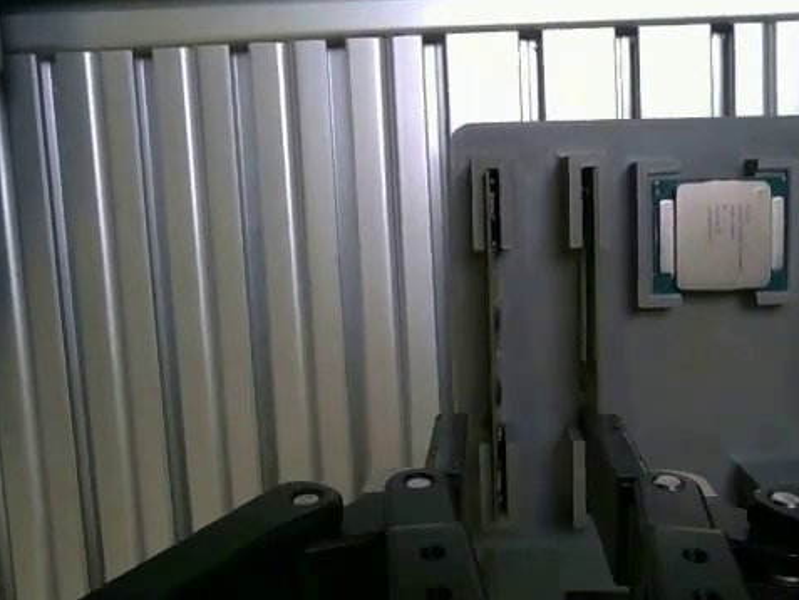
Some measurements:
Input: Would a 5 centimetres slot accommodate the square silver processor at (722, 215) widthwise? (Y/N)
Output: Y
Input: Tell me the distance from the viewpoint to the square silver processor at (722, 215). Tell me briefly.
Output: About 25.6 centimetres.
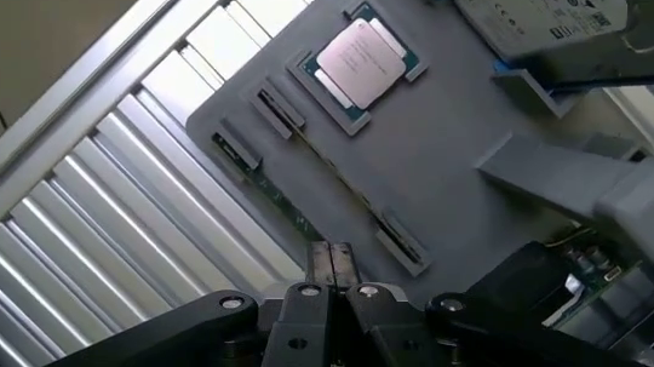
Input: Tell me the distance from the viewpoint to the square silver processor at (362, 63). Tell me briefly.
Output: About 27.8 centimetres.
